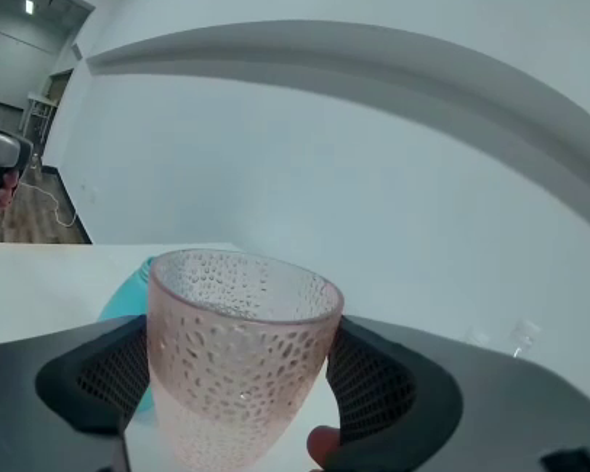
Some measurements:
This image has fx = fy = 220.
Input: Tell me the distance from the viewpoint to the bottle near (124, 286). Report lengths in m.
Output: approximately 0.127 m
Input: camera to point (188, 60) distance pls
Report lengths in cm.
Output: approximately 87.4 cm
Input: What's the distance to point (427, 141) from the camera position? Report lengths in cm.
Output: approximately 55.5 cm
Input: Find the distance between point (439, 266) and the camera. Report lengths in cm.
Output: approximately 55.2 cm
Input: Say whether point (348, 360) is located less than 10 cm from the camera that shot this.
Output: yes
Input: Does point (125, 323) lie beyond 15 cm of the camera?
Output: no
